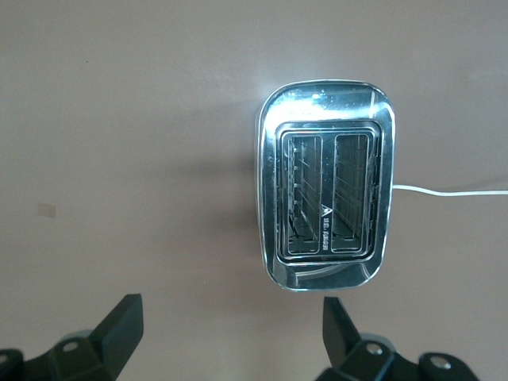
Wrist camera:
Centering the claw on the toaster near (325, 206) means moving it 94 millimetres right and 20 millimetres up.
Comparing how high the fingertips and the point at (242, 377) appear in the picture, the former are higher.
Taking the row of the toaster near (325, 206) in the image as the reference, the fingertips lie below it.
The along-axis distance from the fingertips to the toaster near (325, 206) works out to 196 millimetres.
